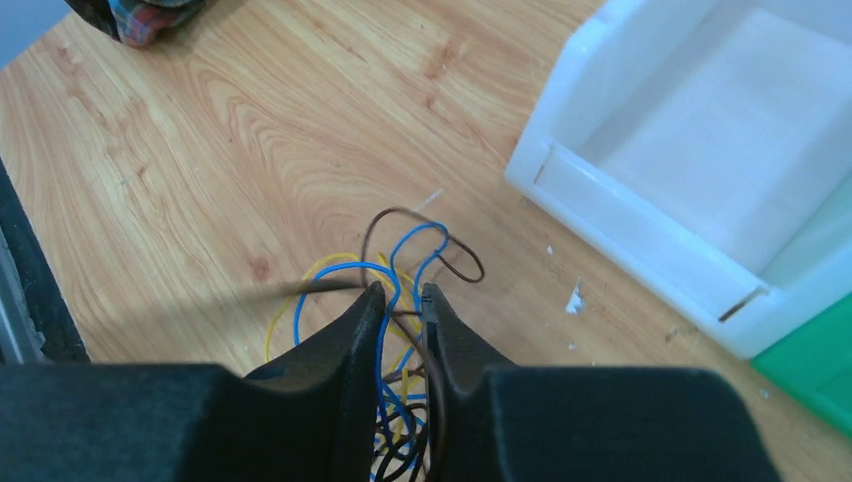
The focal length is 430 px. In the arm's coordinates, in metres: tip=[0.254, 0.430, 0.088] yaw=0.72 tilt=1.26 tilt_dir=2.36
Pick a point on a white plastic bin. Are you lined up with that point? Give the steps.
White plastic bin: pixel (681, 155)
Going straight down, the gripper lands at: (443, 331)
Error right in the picture ≈ 0.124 m
Error up in the picture ≈ 0.081 m
Picture right, in the arm's axes = (cos(yaw), sin(yaw)) = (cos(0.72), sin(0.72)) = (0.752, 0.659)
Picture up, in the arm's axes = (-sin(yaw), cos(yaw)) = (-0.659, 0.752)
Move = error right × picture right + error up × picture up = 0.124 × (0.752, 0.659) + 0.081 × (-0.659, 0.752) = (0.040, 0.143) m
Target = tip + move = (0.254, 0.430) + (0.040, 0.143) = (0.294, 0.573) m
Length of the move = √(0.040² + 0.143²) = 0.148 m
Lined up (within 0.02 m)? 0.148 ≥ 0.02, so no
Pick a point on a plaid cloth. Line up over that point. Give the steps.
Plaid cloth: pixel (132, 20)
Going straight down, the gripper lands at: (443, 331)
Error right in the picture ≈ -0.212 m
Error up in the picture ≈ 0.219 m
Picture right, in the arm's axes = (cos(yaw), sin(yaw)) = (cos(0.72), sin(0.72)) = (0.752, 0.659)
Picture up, in the arm's axes = (-sin(yaw), cos(yaw)) = (-0.659, 0.752)
Move = error right × picture right + error up × picture up = -0.212 × (0.752, 0.659) + 0.219 × (-0.659, 0.752) = (-0.304, 0.025) m
Target = tip + move = (0.254, 0.430) + (-0.304, 0.025) = (-0.050, 0.455) m
Length of the move = √((-0.304)² + 0.025²) = 0.305 m
Lined up before moving (within 0.02 m)? 0.305 ≥ 0.02, so no
